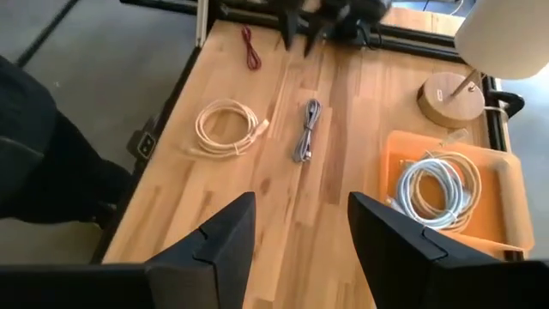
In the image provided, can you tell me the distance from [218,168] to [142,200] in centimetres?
16.0

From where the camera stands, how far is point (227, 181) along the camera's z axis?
1.874 feet

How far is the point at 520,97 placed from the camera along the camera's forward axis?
64.4 centimetres

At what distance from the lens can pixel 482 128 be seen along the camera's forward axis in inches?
25.24

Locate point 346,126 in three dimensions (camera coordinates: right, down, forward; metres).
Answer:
(0.154, -0.065, 0.637)

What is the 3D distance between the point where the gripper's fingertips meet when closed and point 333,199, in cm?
46.7

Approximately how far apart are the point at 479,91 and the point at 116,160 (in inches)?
63.31

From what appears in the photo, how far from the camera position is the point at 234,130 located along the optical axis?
2.043 feet

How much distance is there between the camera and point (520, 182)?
0.532 metres

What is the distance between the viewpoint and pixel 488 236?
52.7 centimetres

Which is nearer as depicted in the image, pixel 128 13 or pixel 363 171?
pixel 363 171

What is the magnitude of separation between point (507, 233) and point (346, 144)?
343mm

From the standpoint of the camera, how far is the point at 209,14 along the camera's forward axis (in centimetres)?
74.3

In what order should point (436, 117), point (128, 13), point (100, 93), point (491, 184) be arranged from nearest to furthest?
point (491, 184)
point (436, 117)
point (100, 93)
point (128, 13)

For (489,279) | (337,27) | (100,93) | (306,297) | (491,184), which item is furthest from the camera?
(100,93)

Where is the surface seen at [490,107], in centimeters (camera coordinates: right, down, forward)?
(49.4, -11.1, 64.6)

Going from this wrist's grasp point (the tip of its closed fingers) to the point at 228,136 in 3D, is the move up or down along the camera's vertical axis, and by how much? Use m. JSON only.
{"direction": "up", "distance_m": 0.058}

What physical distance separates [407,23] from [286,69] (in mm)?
380

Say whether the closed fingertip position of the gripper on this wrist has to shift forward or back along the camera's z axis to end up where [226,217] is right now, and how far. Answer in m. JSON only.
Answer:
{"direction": "back", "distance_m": 0.028}

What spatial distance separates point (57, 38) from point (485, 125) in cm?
246.9

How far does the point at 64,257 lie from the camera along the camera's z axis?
130.0cm

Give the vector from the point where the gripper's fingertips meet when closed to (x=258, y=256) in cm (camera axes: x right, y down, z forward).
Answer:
(-4.9, 16.8, 40.1)

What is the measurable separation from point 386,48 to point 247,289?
677 mm

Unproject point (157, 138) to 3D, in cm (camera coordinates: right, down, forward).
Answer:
(-26.8, -3.5, 60.6)

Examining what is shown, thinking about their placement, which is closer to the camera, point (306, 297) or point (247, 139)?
point (306, 297)

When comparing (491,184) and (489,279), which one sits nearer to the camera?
(489,279)

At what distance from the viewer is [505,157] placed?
544 mm
